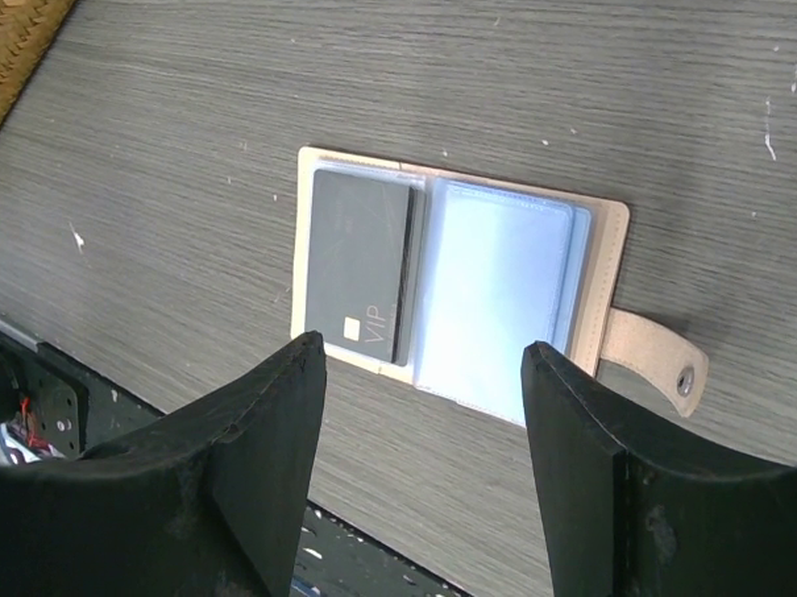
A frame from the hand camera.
Prompt: The dark card at (362, 207) — real length in centimetres? Say it as you would aloud.
Response: Eight centimetres.

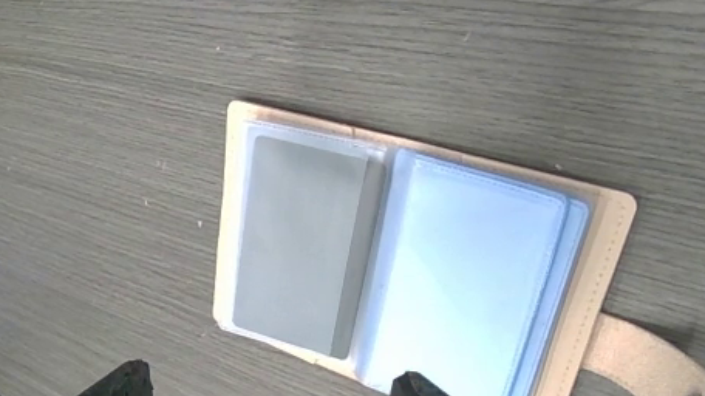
Prompt: The grey card at (314, 187) — real length in centimetres? Say it as you would aloud.
Response: Nine centimetres.

